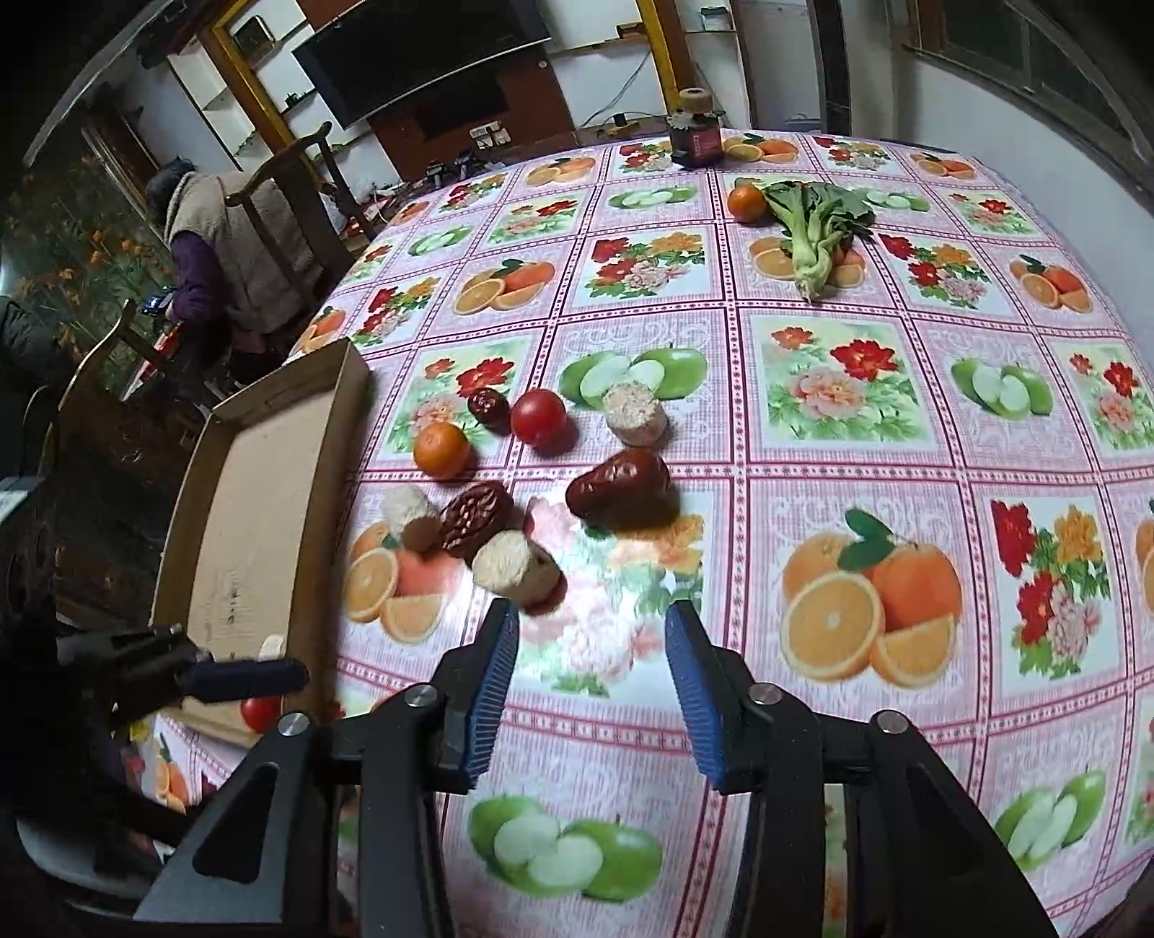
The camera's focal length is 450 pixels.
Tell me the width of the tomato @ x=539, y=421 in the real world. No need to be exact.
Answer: 3 centimetres
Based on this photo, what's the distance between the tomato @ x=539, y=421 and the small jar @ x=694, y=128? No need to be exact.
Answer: 38 centimetres
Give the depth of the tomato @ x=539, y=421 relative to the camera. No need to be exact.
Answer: 23 centimetres
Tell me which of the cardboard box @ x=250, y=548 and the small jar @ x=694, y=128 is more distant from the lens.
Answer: the small jar
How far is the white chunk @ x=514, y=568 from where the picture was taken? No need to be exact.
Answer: 19 centimetres
